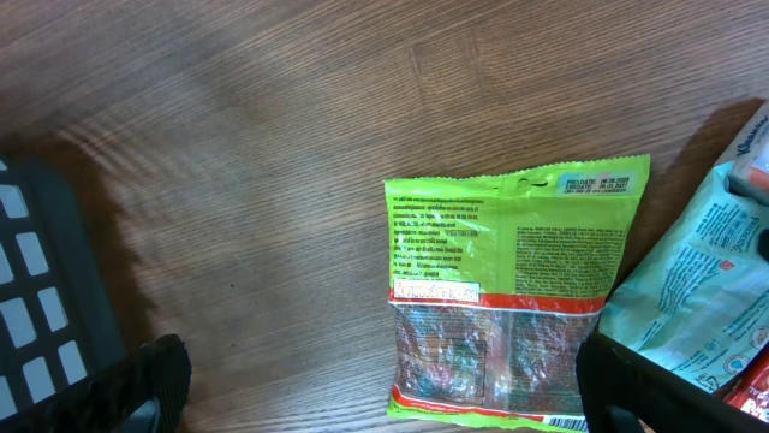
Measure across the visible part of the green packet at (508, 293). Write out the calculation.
Real size ≈ 12.3 cm
Opposite edges: (390, 296), (607, 292)
Size in pixels = √((607 - 390)² + (296 - 292)²) = 217 px
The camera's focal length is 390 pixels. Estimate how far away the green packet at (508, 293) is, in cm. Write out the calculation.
Distance = focal length · real size / size in pixels = 390 · 12.3 / 217 = 22.1 cm
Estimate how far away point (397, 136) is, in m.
0.249
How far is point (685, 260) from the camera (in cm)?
20.4
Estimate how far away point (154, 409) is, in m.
0.083
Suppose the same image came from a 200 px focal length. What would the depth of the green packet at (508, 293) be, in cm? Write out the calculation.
Distance = focal length · real size / size in pixels = 200 · 12.3 / 217 = 11.3 cm
